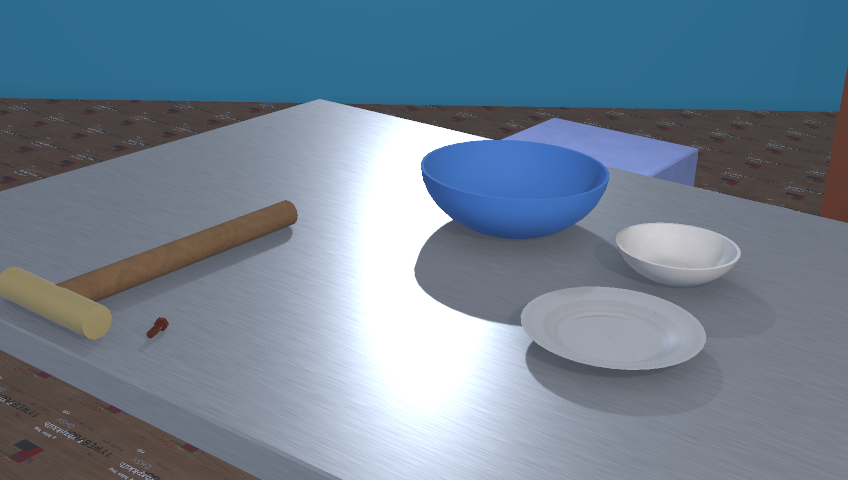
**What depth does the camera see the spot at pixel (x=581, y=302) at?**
89 cm.

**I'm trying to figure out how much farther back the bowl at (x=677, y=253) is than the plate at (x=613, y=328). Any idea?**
14 cm.

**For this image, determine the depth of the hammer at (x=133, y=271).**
89 cm.

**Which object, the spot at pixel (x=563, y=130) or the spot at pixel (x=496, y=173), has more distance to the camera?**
The spot at pixel (x=563, y=130).

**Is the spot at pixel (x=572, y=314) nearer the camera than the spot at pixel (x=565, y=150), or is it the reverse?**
The spot at pixel (x=572, y=314).

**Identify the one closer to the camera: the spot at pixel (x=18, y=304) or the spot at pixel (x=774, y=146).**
The spot at pixel (x=18, y=304).

